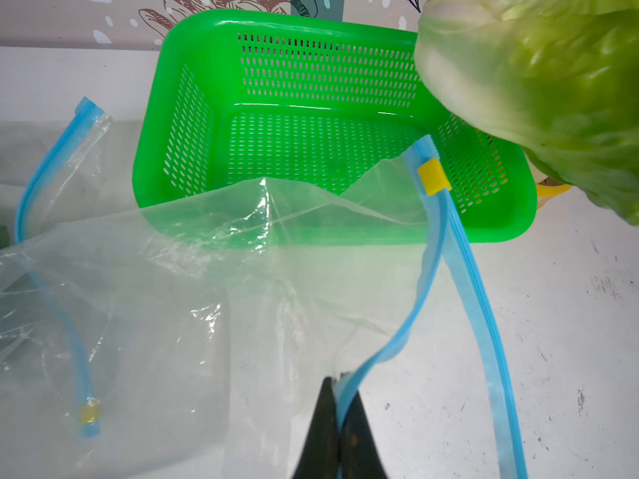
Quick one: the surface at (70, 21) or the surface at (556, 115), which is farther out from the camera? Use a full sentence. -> Checking the surface at (556, 115) against the surface at (70, 21), the farther from the camera turns out to be the surface at (70, 21).
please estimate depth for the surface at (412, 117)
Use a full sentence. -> The surface at (412, 117) sits 40.6 cm from the camera.
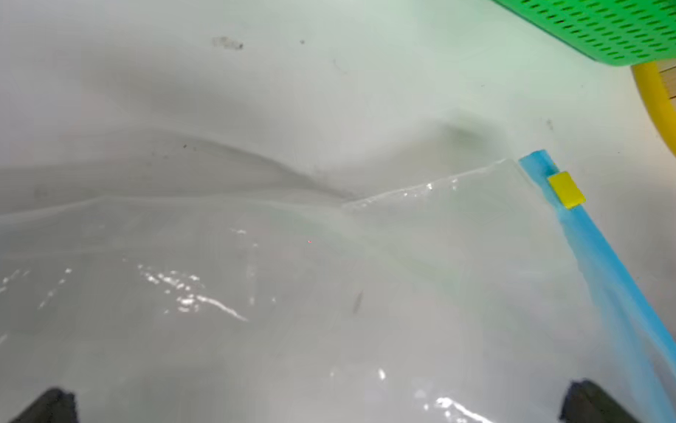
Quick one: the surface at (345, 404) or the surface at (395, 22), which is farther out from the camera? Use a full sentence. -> Checking the surface at (395, 22) against the surface at (345, 404), the farther from the camera turns out to be the surface at (395, 22).
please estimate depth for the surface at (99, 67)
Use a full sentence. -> The surface at (99, 67) sits 15.5 cm from the camera.
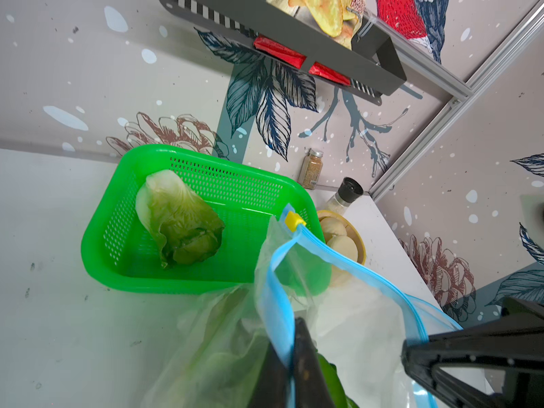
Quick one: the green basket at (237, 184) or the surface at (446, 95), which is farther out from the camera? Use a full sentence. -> Checking the surface at (446, 95) against the green basket at (237, 184), the farther from the camera turns out to be the surface at (446, 95).
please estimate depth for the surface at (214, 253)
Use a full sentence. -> The surface at (214, 253) sits 42.9 cm from the camera.
